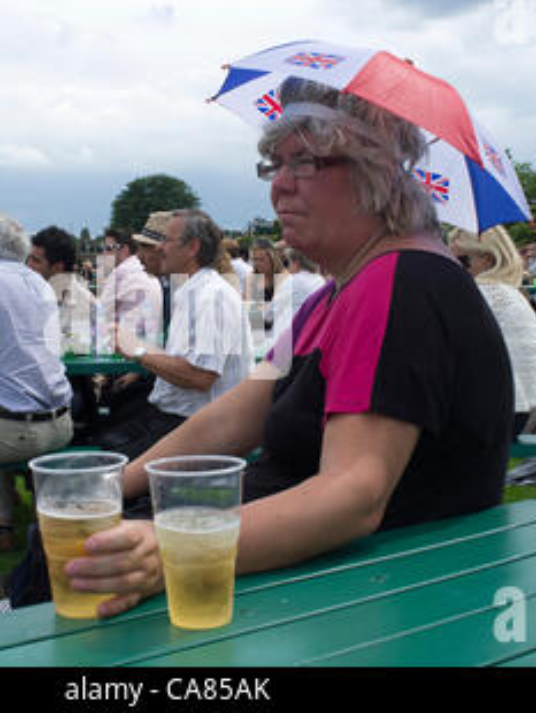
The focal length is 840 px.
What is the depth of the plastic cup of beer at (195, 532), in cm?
117.1
